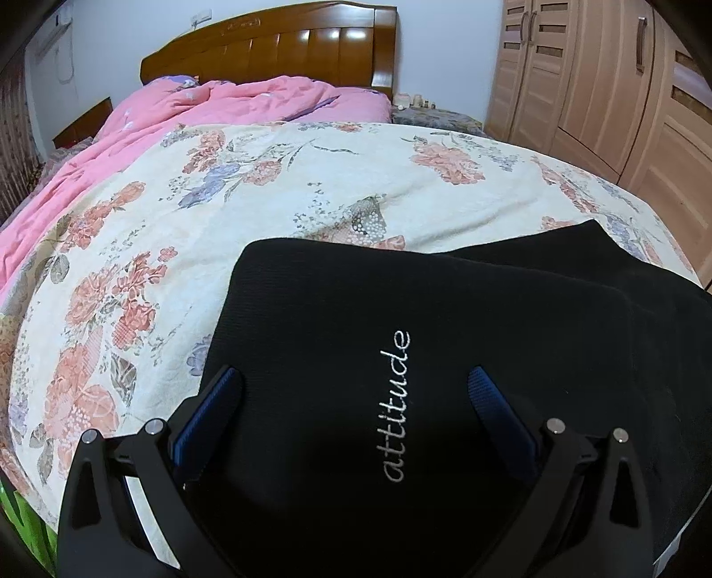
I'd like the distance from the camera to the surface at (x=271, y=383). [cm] The depth is 9.9 centimetres.
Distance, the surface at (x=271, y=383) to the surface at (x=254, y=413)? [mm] Roughly 14 millimetres in a straight line.
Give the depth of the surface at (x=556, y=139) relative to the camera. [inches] I'd estimate 28.0 inches.
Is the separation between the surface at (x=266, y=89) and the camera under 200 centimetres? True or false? true
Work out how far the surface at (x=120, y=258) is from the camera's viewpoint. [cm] 18.8 centimetres from the camera.
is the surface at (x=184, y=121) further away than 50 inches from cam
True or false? false
